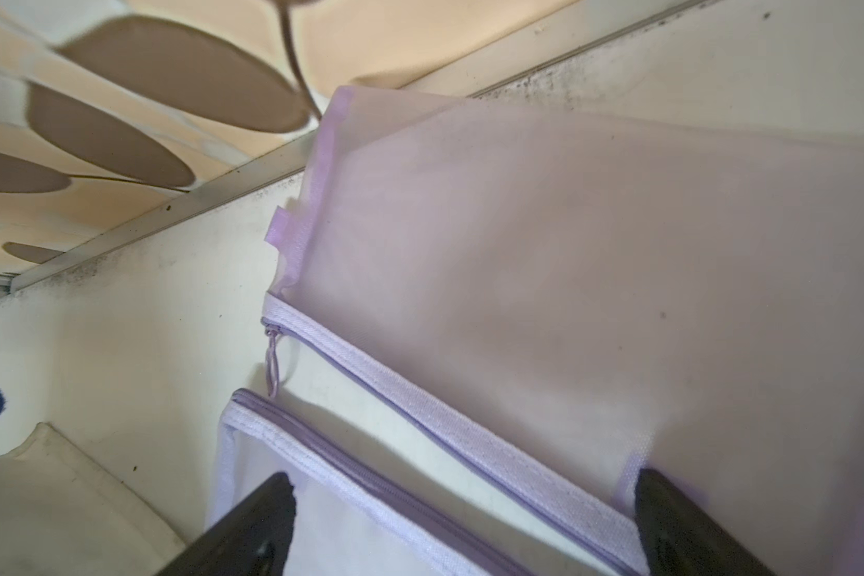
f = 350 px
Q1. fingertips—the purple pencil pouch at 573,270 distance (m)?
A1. 0.072 meters

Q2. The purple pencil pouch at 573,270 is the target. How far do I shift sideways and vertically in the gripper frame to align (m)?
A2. right 0.037 meters / up 0.043 meters

